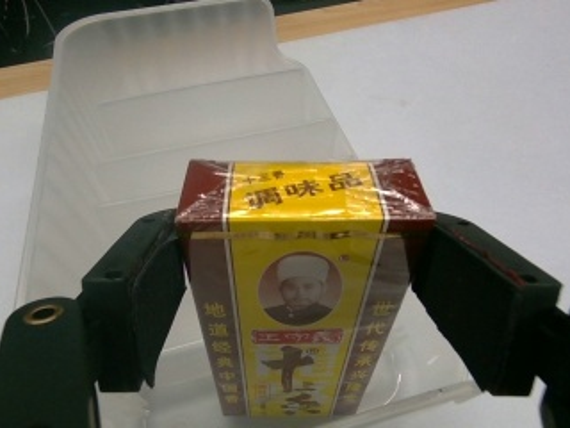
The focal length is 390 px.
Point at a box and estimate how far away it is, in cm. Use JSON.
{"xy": [305, 232], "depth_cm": 8.5}
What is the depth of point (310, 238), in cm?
8.6
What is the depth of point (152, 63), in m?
0.241
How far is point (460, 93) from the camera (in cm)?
31.7
